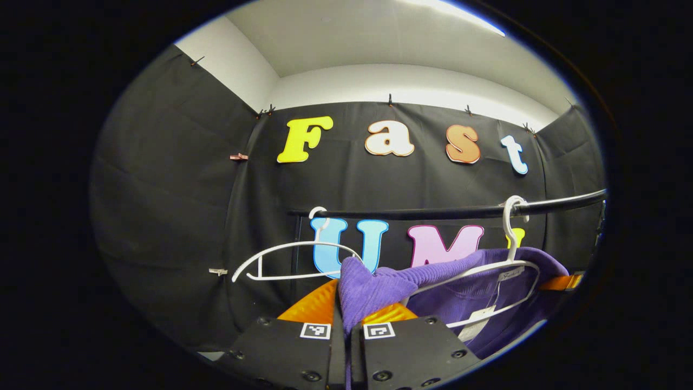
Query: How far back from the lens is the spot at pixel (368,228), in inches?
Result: 27.1 inches
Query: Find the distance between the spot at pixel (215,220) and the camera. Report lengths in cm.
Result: 71.7 centimeters
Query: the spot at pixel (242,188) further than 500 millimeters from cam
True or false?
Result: true
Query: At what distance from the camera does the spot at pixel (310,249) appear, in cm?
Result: 71.6 centimeters
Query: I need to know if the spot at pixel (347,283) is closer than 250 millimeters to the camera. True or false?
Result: true
